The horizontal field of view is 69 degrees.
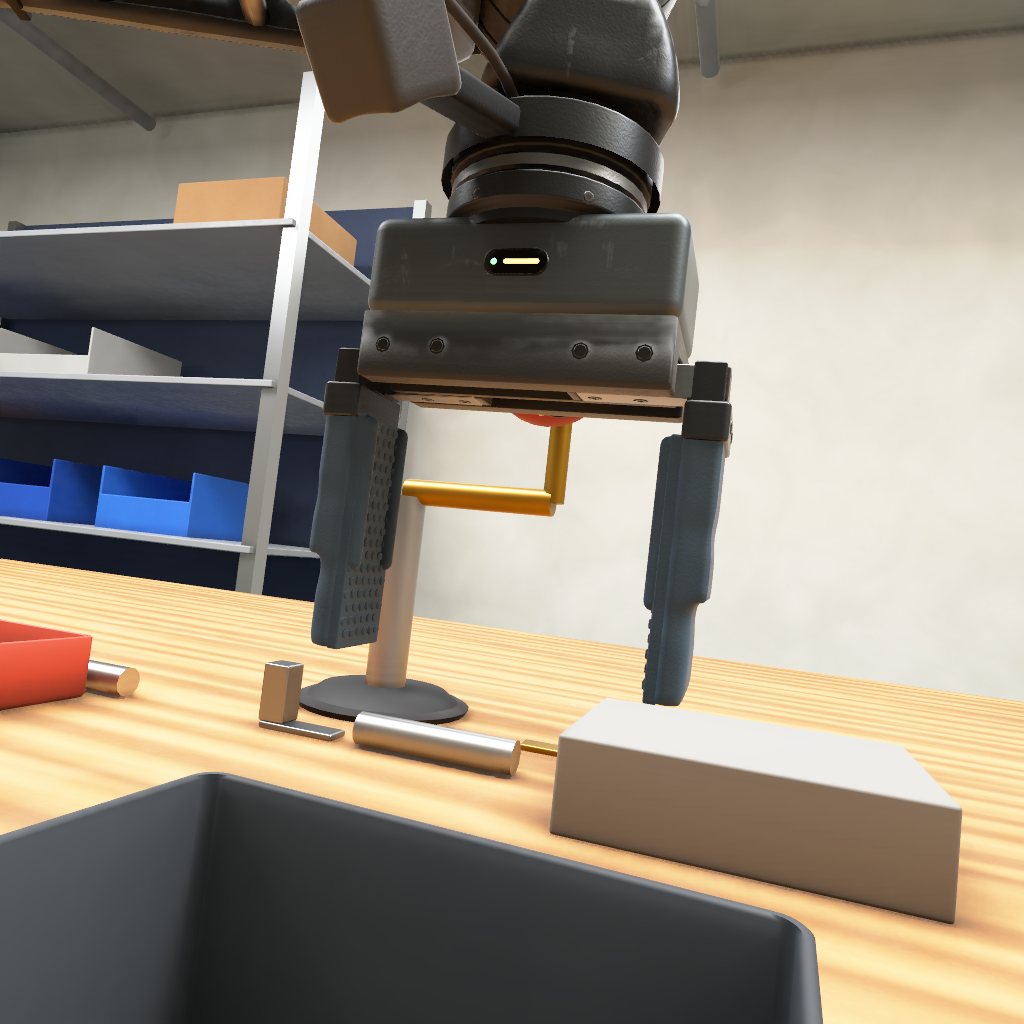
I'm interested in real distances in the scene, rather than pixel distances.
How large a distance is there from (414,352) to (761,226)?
10.879 feet

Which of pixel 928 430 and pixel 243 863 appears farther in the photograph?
pixel 928 430

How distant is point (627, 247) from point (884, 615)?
9.957ft

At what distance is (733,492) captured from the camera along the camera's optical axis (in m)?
3.06

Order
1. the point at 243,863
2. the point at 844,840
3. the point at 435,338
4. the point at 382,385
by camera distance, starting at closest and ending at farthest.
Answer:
1. the point at 243,863
2. the point at 435,338
3. the point at 382,385
4. the point at 844,840

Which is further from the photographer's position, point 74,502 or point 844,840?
point 74,502

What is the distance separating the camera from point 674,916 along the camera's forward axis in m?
0.14

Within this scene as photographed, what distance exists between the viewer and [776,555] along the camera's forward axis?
299.1 centimetres

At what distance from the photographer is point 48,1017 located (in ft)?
0.47

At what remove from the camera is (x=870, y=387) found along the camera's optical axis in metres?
2.94

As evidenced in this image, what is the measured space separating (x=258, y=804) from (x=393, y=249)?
15.8 centimetres

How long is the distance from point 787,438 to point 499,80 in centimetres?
303.5

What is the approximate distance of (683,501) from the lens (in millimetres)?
203

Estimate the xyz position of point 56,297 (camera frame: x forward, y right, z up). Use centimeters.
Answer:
(360.6, -221.8, 104.4)

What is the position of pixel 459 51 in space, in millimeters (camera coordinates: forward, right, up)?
(256, -18, 159)

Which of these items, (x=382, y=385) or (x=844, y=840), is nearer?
(x=382, y=385)

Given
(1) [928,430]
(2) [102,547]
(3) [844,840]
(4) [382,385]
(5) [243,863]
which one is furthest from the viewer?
(2) [102,547]

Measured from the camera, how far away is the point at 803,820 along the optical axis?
1.102 feet

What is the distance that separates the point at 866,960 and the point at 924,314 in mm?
3167

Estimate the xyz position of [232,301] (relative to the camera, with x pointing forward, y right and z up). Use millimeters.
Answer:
(3366, -1270, 957)

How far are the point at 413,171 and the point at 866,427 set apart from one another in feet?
8.00

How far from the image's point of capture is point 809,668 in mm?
2915

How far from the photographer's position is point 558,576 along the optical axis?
3.25 metres
